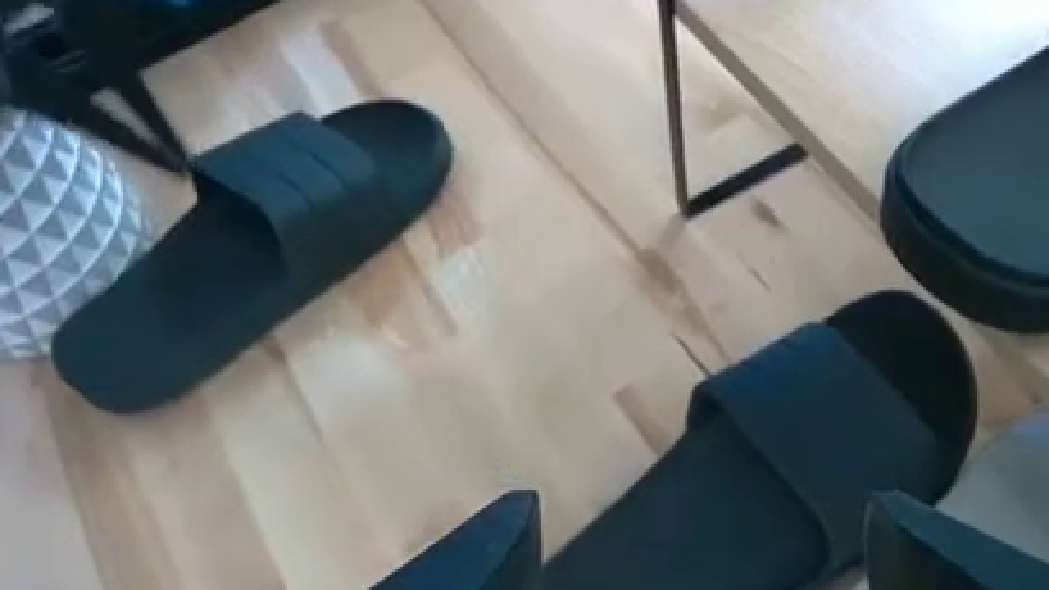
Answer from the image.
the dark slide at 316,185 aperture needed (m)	0.091
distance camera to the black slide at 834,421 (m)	0.344
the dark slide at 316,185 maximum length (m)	0.237
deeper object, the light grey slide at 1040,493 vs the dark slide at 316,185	dark slide
